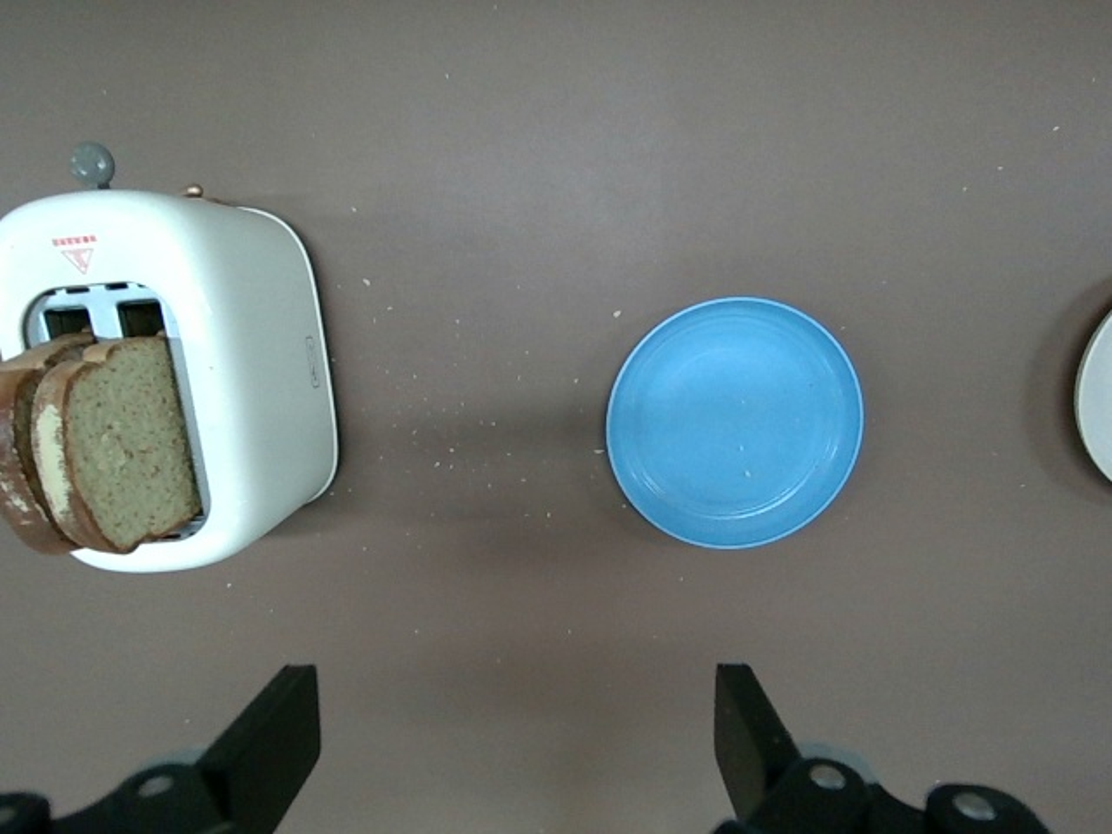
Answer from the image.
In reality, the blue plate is 20.1 centimetres wide.
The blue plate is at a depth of 53.8 centimetres.
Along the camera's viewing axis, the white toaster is 40.4 centimetres out.
